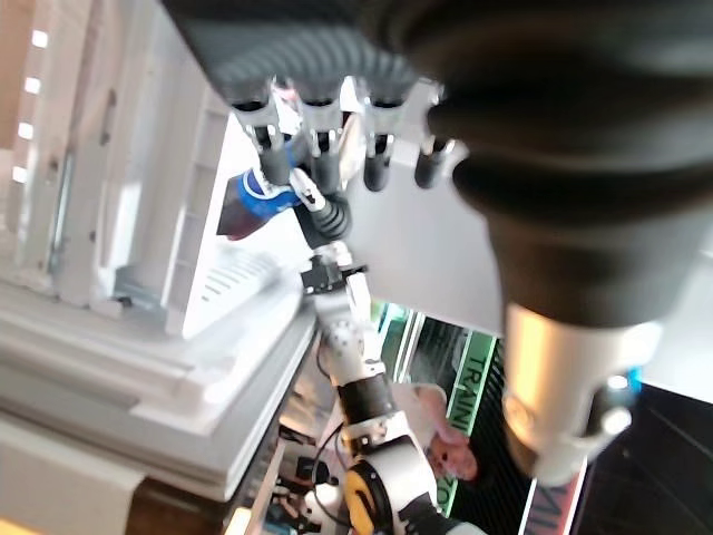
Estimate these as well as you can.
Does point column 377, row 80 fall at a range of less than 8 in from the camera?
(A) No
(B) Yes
(B)

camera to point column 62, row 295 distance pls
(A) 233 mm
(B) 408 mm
(A)

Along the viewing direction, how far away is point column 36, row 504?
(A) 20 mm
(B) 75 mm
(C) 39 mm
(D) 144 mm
(D)

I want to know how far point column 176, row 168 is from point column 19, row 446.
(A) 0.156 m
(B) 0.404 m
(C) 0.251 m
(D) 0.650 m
(A)

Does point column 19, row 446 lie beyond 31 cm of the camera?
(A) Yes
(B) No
(B)

